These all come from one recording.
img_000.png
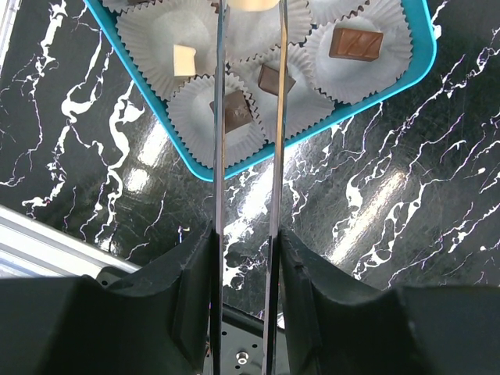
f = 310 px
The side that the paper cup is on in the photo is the right.
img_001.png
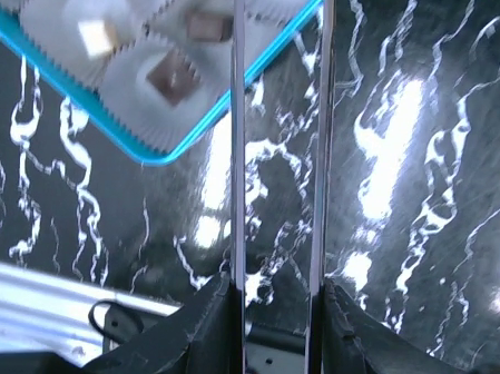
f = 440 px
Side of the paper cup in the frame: left.
